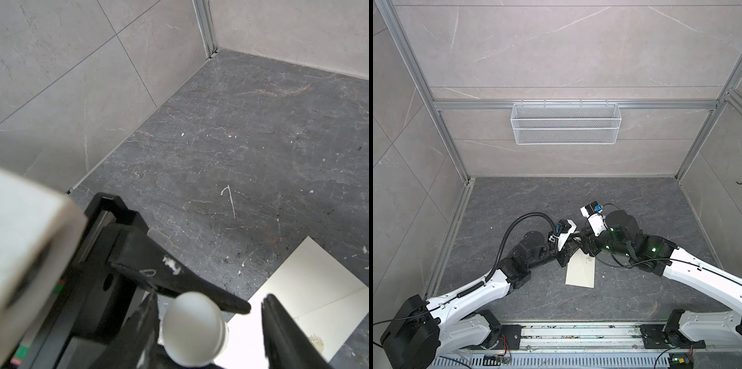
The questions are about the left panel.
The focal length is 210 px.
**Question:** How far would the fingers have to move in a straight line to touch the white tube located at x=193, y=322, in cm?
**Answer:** 1.5 cm

